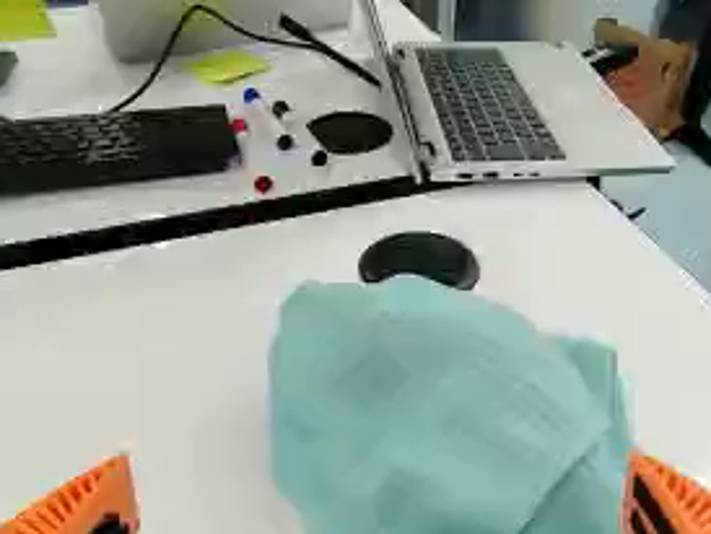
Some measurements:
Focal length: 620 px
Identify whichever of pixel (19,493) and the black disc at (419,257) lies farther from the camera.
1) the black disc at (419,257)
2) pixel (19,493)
1
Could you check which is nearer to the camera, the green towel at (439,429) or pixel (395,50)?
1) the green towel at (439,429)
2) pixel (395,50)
1
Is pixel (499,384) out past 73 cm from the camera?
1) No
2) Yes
1
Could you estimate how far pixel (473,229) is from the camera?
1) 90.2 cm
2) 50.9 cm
2
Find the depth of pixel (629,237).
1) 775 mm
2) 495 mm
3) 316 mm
2
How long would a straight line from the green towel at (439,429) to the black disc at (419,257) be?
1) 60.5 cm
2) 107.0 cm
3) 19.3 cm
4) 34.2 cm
3
